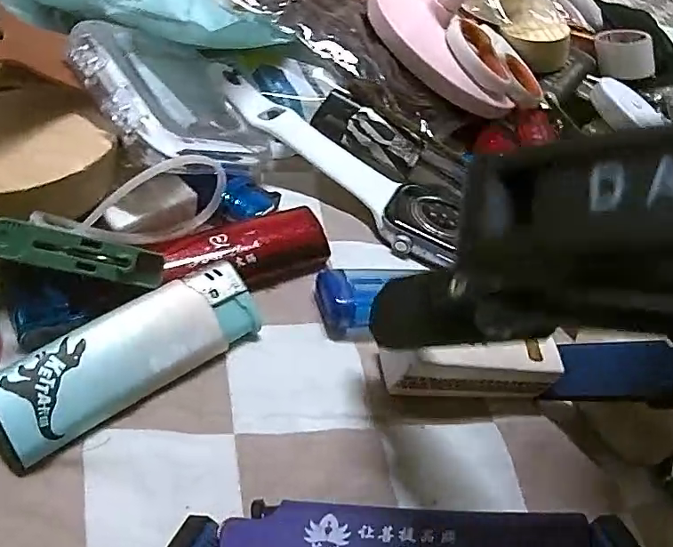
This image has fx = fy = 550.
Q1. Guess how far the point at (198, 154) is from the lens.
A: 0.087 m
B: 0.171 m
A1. B: 0.171 m

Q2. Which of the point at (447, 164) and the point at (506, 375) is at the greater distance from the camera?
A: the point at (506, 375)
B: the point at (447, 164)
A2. B: the point at (447, 164)

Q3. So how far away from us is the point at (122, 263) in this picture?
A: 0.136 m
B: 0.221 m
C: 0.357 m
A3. A: 0.136 m

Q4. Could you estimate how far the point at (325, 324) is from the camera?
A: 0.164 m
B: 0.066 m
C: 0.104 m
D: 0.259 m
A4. A: 0.164 m

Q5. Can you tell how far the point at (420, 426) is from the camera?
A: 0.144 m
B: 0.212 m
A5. A: 0.144 m

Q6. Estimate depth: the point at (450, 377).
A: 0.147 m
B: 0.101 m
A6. A: 0.147 m

